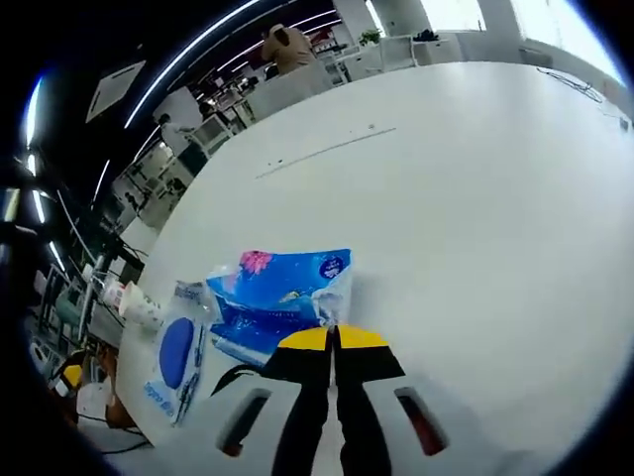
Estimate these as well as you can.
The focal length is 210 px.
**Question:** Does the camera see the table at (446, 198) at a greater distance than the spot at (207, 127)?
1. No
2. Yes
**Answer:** 1. No

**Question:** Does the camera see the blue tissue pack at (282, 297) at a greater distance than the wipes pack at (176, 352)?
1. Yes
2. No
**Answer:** 2. No

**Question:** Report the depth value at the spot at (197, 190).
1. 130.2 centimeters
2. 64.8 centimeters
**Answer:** 2. 64.8 centimeters

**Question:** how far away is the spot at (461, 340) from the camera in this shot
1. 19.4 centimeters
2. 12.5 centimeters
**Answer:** 2. 12.5 centimeters

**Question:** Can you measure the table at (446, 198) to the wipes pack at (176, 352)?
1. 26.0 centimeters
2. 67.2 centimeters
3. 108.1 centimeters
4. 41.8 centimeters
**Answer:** 4. 41.8 centimeters

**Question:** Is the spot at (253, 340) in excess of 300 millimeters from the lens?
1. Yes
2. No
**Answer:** 2. No

